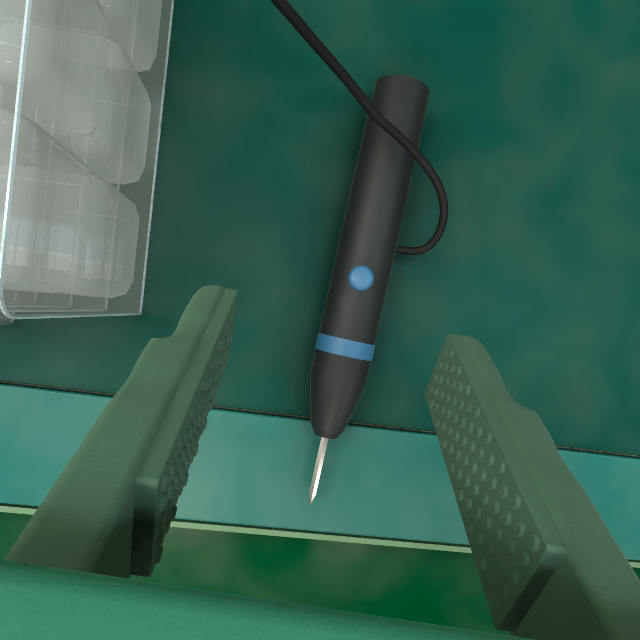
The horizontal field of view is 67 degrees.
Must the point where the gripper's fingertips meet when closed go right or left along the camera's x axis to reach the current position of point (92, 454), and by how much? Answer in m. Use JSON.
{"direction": "left", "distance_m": 0.038}

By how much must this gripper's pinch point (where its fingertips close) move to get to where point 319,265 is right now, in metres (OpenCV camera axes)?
(-0.005, -0.032, 0.112)

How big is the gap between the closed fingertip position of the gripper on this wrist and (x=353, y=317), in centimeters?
8.6

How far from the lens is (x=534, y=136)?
270 mm

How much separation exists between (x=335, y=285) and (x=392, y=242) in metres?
0.04

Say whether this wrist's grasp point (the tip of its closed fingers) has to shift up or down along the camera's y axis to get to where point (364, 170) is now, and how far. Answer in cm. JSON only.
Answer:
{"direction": "up", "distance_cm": 7.6}

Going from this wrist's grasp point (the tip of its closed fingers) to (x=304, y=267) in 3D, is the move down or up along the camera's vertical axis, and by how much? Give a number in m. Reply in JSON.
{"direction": "up", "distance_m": 0.031}

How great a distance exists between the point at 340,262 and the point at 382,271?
0.02m

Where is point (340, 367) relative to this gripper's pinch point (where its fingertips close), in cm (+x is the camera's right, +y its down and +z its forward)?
(0.5, 1.9, 8.5)

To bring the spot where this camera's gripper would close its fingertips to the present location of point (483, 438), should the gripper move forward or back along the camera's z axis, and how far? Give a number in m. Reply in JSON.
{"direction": "back", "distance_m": 0.045}

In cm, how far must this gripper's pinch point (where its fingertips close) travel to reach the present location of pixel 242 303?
11.7

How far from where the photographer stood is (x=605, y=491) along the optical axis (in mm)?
276

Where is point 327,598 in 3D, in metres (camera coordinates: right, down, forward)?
(0.004, 0.152, 0.264)

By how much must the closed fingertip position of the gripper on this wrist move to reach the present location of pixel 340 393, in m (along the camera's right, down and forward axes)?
(0.005, 0.032, 0.087)

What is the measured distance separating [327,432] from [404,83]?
0.567 feet

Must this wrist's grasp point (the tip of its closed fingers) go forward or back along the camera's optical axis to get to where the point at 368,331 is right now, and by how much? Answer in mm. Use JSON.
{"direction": "forward", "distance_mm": 88}

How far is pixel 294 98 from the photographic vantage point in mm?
255

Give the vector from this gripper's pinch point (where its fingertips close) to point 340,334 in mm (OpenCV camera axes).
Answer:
(5, 4, 86)

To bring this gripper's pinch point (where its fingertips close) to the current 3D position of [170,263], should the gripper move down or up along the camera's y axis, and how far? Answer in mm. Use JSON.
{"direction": "up", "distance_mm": 32}

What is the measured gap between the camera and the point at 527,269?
27.1cm
